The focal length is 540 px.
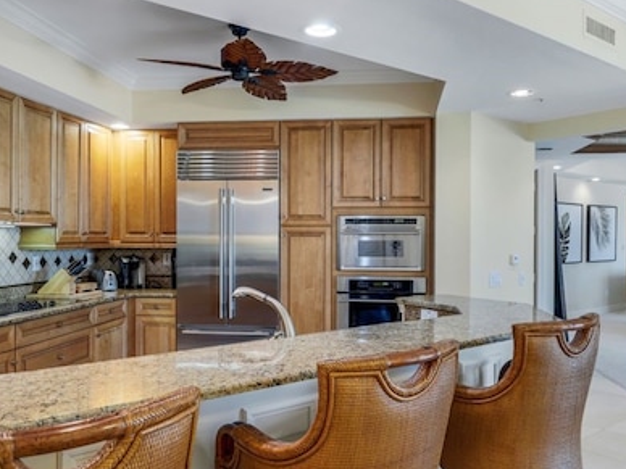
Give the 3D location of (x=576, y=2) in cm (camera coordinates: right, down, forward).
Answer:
(135, -119, 271)

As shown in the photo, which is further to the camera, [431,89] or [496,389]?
[431,89]

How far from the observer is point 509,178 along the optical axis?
4.34m

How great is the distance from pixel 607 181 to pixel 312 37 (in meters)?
7.63

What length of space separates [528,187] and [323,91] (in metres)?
1.90

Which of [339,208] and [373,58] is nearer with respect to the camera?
[373,58]

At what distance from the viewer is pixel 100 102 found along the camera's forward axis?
412 centimetres

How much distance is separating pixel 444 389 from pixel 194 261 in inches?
132

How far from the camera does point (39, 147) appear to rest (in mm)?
3852

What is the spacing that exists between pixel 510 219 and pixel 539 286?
9.28 ft

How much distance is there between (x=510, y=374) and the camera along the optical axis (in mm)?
1592

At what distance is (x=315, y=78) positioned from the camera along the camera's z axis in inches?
129

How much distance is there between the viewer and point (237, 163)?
14.4 ft

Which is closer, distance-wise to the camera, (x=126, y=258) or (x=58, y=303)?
(x=58, y=303)

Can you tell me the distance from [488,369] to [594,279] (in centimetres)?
792

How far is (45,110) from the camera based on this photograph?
391cm

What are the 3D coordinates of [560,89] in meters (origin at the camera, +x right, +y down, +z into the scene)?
(1.63, -0.95, 3.47)

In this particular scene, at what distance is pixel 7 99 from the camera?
139 inches

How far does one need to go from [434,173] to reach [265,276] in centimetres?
158

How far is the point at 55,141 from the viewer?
402cm

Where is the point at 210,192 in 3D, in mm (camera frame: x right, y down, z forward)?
(-827, -337, 4393)

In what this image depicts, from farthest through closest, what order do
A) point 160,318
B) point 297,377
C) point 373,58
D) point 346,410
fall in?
point 160,318 > point 373,58 > point 297,377 > point 346,410

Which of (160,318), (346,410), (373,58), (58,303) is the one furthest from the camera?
(160,318)
